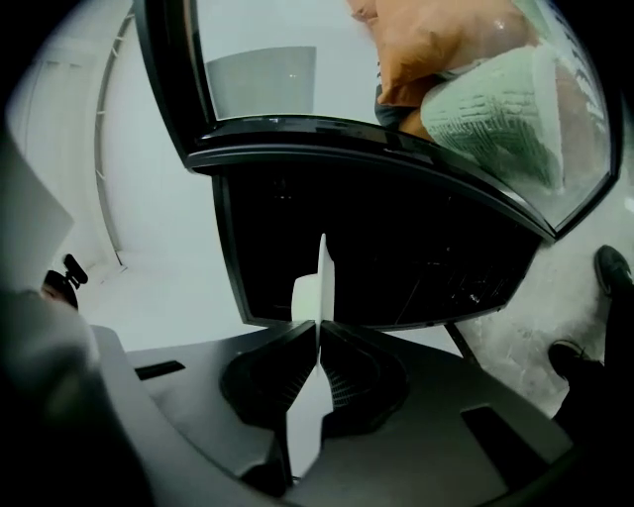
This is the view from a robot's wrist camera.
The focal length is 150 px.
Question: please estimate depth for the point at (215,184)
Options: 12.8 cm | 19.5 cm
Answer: 19.5 cm

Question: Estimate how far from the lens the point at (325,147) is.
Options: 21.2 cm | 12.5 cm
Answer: 12.5 cm

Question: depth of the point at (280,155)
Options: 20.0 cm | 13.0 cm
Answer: 13.0 cm

